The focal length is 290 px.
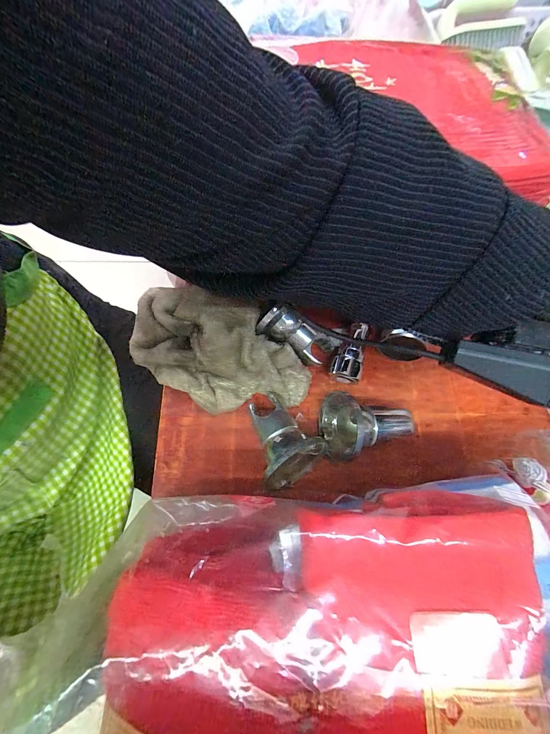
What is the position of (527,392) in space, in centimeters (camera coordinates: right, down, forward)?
(15.0, 1.5, 17.4)

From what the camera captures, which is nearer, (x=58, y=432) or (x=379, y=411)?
(x=379, y=411)

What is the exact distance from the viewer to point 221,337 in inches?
10.67

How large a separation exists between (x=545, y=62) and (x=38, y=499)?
0.883 m

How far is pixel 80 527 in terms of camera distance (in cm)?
34.0

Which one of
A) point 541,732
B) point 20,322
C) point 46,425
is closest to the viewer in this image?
point 541,732

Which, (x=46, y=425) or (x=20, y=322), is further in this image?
(x=46, y=425)

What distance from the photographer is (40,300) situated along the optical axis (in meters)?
0.280

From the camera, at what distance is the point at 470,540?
15.4cm

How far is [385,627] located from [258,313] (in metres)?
0.239

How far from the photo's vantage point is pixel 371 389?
31.1cm

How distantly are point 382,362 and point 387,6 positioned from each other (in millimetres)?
421

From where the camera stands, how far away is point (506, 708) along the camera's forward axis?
125 millimetres

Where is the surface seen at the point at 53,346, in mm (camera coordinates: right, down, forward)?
(-222, -21, 293)

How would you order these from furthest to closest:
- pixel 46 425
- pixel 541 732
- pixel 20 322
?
pixel 46 425 → pixel 20 322 → pixel 541 732

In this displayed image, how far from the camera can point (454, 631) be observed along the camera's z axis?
0.450 feet

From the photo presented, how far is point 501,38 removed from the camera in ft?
1.367

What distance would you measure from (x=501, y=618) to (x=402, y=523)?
5.4 centimetres

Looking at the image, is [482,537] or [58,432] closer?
[482,537]

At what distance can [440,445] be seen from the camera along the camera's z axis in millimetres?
289

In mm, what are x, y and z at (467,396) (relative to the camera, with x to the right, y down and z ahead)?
(203, 31, 308)

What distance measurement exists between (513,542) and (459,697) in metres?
0.073

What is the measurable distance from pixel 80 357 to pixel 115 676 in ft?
0.961
